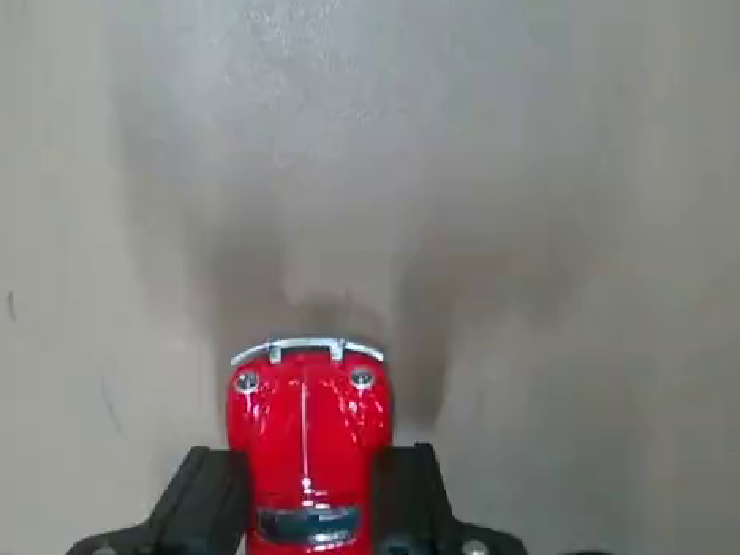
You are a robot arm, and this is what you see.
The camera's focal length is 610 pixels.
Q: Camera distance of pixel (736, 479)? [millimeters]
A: 185 millimeters
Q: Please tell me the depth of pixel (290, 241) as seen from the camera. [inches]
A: 6.8 inches
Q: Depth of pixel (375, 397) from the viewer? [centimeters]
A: 14.3 centimeters
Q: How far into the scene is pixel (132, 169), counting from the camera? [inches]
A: 6.6 inches
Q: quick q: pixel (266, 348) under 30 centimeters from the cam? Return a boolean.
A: true
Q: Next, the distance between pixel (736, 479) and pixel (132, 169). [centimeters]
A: 19.8 centimeters
